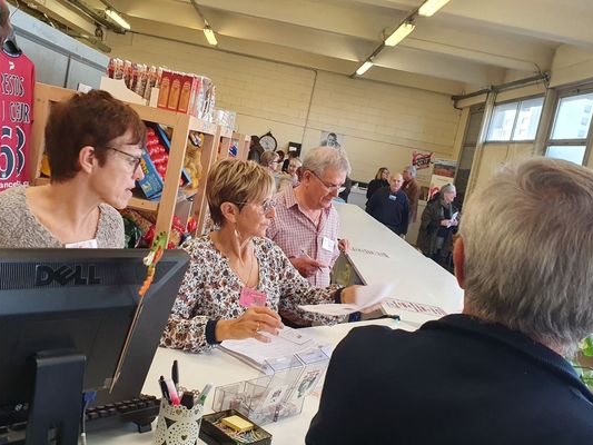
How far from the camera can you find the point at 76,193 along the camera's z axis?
1.83 meters

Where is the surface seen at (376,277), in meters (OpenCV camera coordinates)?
(0.51, 0.35, 3.48)

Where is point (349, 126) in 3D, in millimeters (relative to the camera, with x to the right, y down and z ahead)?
(1282, -2314, 13037)

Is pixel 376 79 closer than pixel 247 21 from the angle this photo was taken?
No

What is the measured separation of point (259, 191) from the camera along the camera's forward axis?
6.89 feet

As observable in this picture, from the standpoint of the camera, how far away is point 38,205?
1768 mm

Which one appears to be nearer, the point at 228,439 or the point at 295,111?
the point at 228,439

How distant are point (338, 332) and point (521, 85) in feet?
29.7

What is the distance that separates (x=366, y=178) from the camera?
13184 millimetres

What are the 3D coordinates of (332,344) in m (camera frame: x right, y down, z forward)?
(0.14, 0.49, 2.16)

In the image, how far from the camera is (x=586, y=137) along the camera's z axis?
298 inches

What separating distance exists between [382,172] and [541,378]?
30.2ft

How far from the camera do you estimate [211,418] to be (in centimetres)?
135

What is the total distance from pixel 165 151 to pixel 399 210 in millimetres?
6248

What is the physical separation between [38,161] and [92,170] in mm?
1259

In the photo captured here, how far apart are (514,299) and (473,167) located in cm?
1116

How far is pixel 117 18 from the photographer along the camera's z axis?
1052 cm

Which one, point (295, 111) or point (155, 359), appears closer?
point (155, 359)

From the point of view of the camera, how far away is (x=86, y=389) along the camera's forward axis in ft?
3.42

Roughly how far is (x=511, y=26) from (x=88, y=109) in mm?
6522

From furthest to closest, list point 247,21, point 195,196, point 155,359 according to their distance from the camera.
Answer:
point 247,21
point 195,196
point 155,359

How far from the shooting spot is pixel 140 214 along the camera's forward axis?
2983 mm

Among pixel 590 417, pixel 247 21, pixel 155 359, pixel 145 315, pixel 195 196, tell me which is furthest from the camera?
pixel 247 21
